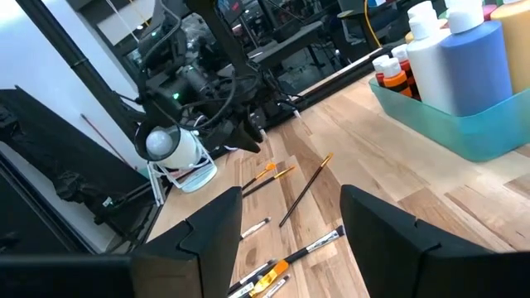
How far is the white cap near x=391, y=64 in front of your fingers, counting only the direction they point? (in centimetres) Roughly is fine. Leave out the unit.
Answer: 34
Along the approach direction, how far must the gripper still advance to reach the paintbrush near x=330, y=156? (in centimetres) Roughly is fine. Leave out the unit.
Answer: 35
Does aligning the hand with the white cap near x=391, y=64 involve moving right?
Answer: yes
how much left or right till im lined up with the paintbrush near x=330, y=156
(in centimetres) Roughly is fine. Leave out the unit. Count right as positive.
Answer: +9
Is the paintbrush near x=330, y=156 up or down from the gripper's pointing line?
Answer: down
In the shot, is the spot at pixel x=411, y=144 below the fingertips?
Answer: no
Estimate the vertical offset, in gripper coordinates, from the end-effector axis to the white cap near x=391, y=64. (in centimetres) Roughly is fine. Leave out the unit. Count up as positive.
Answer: +3
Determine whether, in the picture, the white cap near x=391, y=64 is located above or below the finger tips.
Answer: above
